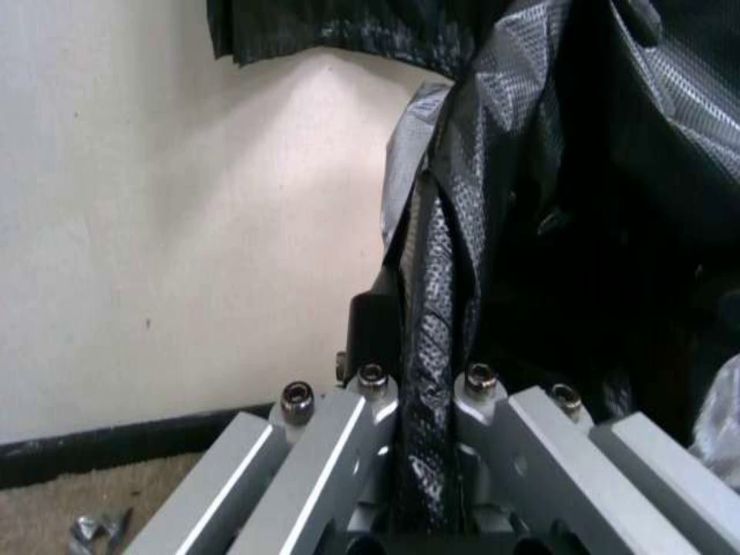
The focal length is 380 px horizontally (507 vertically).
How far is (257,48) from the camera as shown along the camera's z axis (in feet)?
0.763

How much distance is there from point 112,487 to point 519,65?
501 mm

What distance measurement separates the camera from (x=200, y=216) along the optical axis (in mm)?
329

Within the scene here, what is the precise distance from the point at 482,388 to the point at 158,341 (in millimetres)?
374

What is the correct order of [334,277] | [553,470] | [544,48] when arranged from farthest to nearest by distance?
[334,277], [544,48], [553,470]

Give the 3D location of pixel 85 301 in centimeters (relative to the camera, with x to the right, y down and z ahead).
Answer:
(-25.5, 1.5, 33.4)

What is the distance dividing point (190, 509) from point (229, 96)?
0.271 metres

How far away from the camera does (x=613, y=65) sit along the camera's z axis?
134mm

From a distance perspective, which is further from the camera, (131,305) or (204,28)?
(131,305)

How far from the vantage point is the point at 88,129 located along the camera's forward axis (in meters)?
0.268

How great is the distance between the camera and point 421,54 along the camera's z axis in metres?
0.302

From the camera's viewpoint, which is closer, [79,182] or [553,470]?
[553,470]

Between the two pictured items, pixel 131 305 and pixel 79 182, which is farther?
pixel 131 305

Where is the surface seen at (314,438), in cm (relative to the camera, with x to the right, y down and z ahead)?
(-1.2, 2.6, 8.1)

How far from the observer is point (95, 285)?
1.080 feet

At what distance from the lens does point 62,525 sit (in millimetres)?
384

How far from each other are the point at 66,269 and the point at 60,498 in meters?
0.214

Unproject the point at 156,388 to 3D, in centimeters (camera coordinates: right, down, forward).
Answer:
(-23.4, 8.9, 40.8)

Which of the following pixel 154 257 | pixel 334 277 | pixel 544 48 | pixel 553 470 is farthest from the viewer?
pixel 334 277

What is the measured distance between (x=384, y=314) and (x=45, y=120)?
282 mm

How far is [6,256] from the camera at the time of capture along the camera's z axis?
0.961 ft

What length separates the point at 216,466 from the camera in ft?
0.254

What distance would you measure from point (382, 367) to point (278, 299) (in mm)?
311
